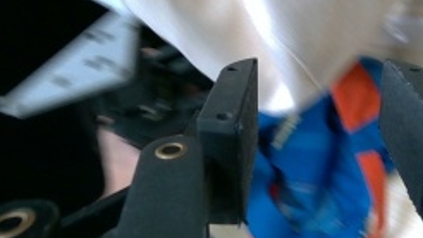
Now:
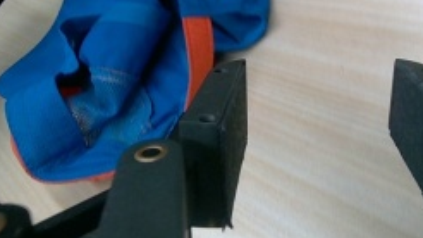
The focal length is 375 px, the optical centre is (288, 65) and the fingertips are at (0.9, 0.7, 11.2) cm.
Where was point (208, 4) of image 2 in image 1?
[372, 138]
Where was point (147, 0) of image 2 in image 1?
[320, 130]
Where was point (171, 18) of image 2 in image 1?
[338, 137]
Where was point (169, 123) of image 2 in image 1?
[357, 223]
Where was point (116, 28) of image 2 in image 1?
[300, 152]
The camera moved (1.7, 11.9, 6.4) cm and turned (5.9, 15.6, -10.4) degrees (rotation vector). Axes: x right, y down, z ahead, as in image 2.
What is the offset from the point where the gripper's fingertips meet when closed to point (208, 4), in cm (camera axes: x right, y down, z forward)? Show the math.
Match in image 1: (372, 138)
Lens distortion: small
Corrected for the turn = (372, 138) rotated by (-5.9, -15.6, 10.4) degrees = (252, 182)
Shift in y = 182 - 4 = 178 px
Pixels from centre = 182 - 65 = 117 px
Depth = (focal length * move down - pixels from centre * move ahead) / shift = (375 * 11.9 - 117 * 6.4) / 178 = (4462.5 - 748.8) / 178 = 3713.7 / 178 = 20.9 cm
Right of the camera = (x - centre x) * depth / focal length = (208 - 288) * 20.9 / 375 = -4.5 cm
Down from the camera = (y - centre y) * depth / focal length = (4 - 65) * 20.9 / 375 = -3.4 cm
From the fingertips = (right, down, depth) - fingertips = (-4.5, -3.4, 20.9) - (0.9, 0.7, 11.2) = (-5.4, -4.1, 9.7) cm
Between the fingers? no
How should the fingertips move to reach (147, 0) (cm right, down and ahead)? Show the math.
Match in image 1: (320, 130)
Lens distortion: small
Corrected for the turn = (320, 130) rotated by (-5.9, -15.6, 10.4) degrees = (200, 168)
Shift in y = 168 - 0 = 168 px
Pixels from centre = 168 - 65 = 103 px
Depth = (focal length * move down - pixels from centre * move ahead) / shift = (375 * 11.9 - 103 * 6.4) / 168 = (4462.5 - 659.2) / 168 = 3803.3 / 168 = 22.6 cm
Right of the camera = (x - centre x) * depth / focal length = (147 - 288) * 22.6 / 375 = -8.5 cm
Down from the camera = (y - centre y) * depth / focal length = (0 - 65) * 22.6 / 375 = -3.9 cm
From the fingertips = (right, down, depth) - fingertips = (-8.5, -3.9, 22.6) - (0.9, 0.7, 11.2) = (-9.4, -4.6, 11.4) cm
Between the fingers? no
